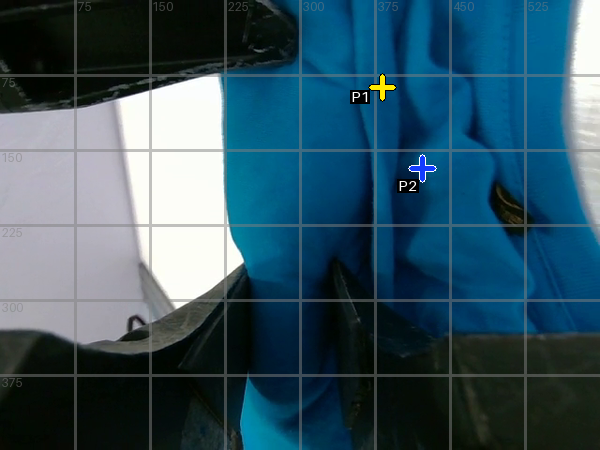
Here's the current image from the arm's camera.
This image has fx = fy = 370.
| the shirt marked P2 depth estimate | 4 in. |
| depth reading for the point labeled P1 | 4 in. |
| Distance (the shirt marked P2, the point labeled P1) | 1 in. |
